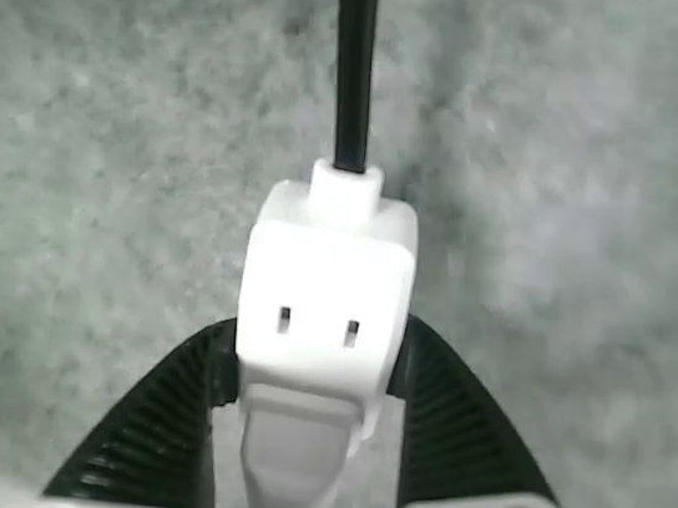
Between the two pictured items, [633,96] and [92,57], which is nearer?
[633,96]

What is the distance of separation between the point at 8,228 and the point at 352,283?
4.47 inches

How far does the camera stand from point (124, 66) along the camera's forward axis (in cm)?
12.2

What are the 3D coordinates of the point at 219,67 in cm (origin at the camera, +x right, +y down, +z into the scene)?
(-2.5, -3.9, 11.6)

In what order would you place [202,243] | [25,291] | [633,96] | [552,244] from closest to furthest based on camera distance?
[633,96], [552,244], [202,243], [25,291]

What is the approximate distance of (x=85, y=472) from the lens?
0.08 meters

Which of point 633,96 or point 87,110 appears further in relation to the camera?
point 87,110

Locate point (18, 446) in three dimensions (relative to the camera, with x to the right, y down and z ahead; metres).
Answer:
(-0.133, 0.080, 0.235)

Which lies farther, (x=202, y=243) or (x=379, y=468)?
(x=379, y=468)

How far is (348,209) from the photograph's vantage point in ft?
0.34

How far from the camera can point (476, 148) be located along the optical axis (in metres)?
0.11

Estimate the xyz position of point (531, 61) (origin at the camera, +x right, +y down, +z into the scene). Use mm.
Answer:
(34, -34, 100)

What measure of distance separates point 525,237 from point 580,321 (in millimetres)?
26

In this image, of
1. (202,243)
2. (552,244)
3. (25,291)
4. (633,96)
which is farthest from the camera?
(25,291)

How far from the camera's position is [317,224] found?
0.10m

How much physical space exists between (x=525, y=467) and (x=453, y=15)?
7.6 cm

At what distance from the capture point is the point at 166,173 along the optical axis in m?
0.14

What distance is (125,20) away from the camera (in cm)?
11.6

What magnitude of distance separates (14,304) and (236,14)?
0.417 ft

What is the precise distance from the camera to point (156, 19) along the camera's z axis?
0.373 feet

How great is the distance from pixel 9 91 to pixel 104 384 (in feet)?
0.34

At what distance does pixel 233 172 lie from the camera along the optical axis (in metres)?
0.13
